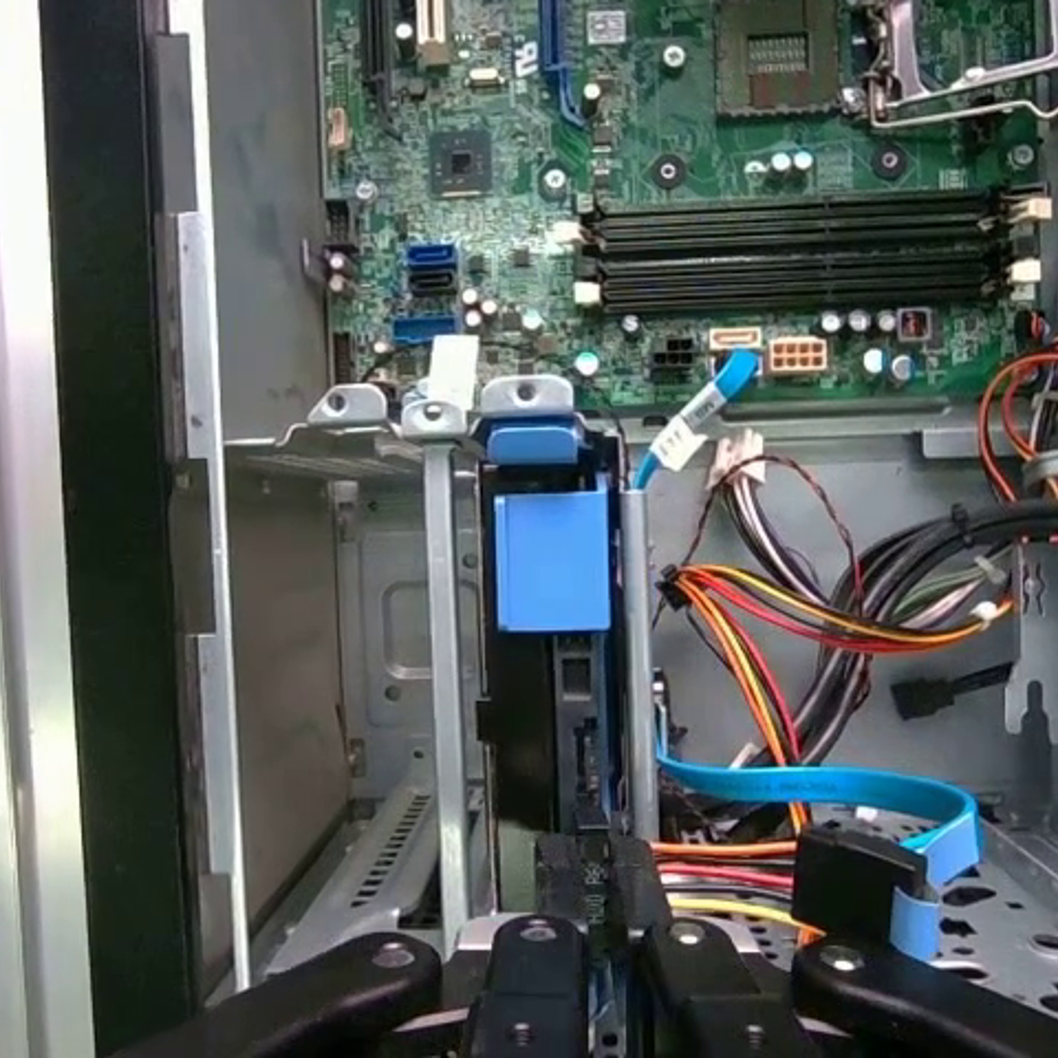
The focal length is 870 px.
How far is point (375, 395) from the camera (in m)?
0.164
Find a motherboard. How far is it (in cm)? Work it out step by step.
Location: (629, 192)
Opposite edges: (327, 206), (1021, 206)
Size in the image = 1021 - 327 = 694 px
Actual size ≈ 22.9 cm
Depth = focal length * actual size / size in the image = 870 * 22.9 / 694 = 28.7 cm
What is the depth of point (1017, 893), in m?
0.250
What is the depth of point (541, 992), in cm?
9.4
